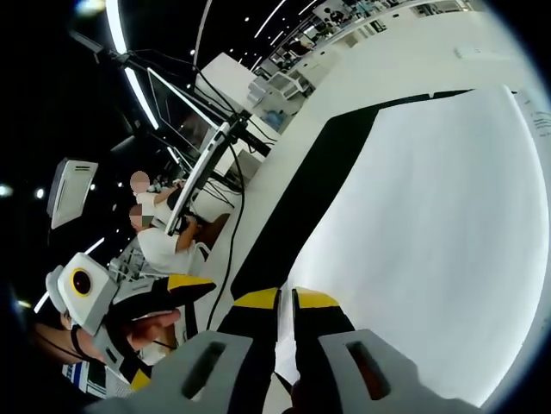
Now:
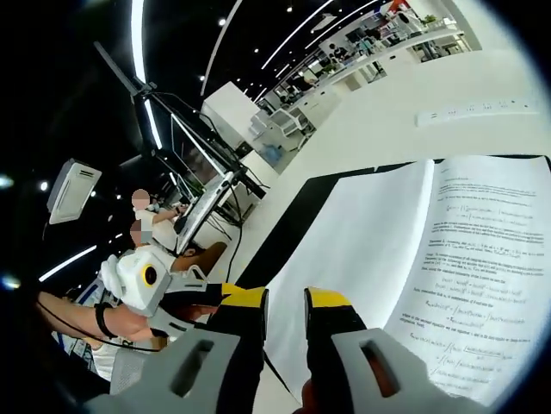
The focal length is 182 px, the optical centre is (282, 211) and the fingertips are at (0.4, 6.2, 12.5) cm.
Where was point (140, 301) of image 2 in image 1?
[76, 316]
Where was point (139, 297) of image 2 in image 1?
[74, 311]
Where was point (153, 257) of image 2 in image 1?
[85, 259]
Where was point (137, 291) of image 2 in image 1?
[70, 304]
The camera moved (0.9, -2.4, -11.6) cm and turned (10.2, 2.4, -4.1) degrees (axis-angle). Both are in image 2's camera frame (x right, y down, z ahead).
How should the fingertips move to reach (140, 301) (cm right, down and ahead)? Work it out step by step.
Match in image 1: (76, 316)
Lens distortion: too large to triangulate
Depth ≈ 14.1 cm
Right of the camera ≈ -16.2 cm
Down from the camera ≈ 10.3 cm
Offset = (right, down, depth) - fingertips = (-16.2, 10.3, 14.1) - (0.4, 6.2, 12.5) = (-16.6, 4.1, 1.6) cm
Between the fingers? no
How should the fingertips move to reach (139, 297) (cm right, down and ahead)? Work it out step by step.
Match in image 1: (74, 311)
Lens distortion: too large to triangulate
Depth ≈ 14.0 cm
Right of the camera ≈ -16.1 cm
Down from the camera ≈ 9.8 cm
Offset = (right, down, depth) - fingertips = (-16.1, 9.8, 14.0) - (0.4, 6.2, 12.5) = (-16.5, 3.6, 1.5) cm
Between the fingers? no
